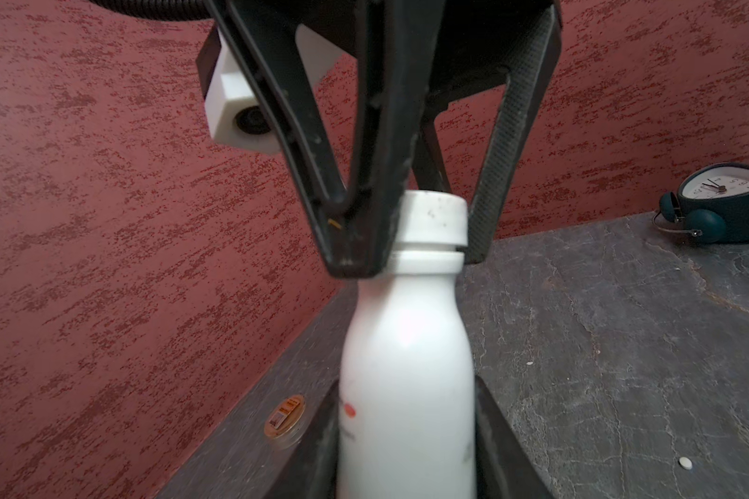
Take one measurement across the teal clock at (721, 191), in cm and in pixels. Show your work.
Physical span ~ 9.6 cm
Opposite edges: (720, 163), (724, 243)
Span in pixels = sqrt((724 - 720)**2 + (243 - 163)**2) = 80 px
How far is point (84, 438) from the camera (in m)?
0.38
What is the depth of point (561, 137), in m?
0.54
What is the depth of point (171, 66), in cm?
53.6
